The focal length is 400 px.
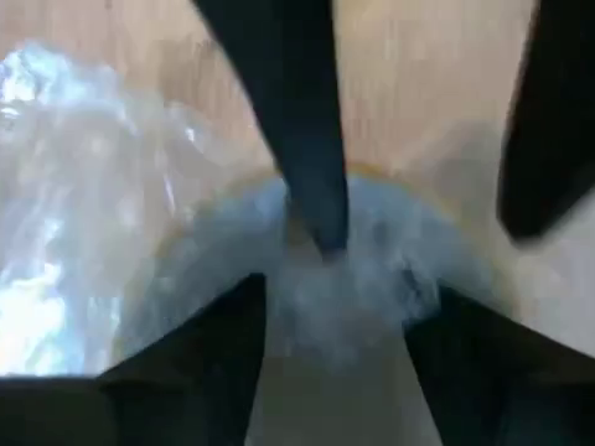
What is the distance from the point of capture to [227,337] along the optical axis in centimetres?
6.9

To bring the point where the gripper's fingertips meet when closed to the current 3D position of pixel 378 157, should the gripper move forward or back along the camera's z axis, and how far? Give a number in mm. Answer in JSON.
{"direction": "forward", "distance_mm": 74}

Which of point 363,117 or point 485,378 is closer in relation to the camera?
point 485,378

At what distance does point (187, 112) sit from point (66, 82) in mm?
54

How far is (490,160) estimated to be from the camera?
186 millimetres

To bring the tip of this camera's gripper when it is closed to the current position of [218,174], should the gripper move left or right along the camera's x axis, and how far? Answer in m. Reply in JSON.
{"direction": "left", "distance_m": 0.047}

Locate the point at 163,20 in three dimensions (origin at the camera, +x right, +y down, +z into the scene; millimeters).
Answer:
(-59, -88, 175)

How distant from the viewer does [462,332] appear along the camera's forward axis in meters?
0.073

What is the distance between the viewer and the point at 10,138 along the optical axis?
0.173 meters

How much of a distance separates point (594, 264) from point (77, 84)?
10.00 inches

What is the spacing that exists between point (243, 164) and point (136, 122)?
1.98 inches

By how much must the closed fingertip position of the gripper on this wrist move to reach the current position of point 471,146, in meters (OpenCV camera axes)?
(0.069, -0.054, 0.076)

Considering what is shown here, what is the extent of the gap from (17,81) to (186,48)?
74 mm

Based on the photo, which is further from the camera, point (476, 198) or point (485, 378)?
point (476, 198)

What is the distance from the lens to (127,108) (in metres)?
0.177

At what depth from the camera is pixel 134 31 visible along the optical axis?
0.575 feet

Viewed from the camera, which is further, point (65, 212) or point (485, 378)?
point (65, 212)

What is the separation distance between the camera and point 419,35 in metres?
0.180

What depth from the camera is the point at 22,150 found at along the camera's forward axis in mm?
173

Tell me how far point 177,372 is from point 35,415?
0.024 meters

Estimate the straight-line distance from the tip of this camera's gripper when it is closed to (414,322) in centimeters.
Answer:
2.2

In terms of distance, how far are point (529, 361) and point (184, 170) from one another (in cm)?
15.4

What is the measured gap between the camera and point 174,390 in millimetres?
46

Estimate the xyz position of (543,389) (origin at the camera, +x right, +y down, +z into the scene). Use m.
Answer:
(0.033, 0.023, 0.053)

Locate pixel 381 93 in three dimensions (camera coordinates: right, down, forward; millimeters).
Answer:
(38, -58, 181)
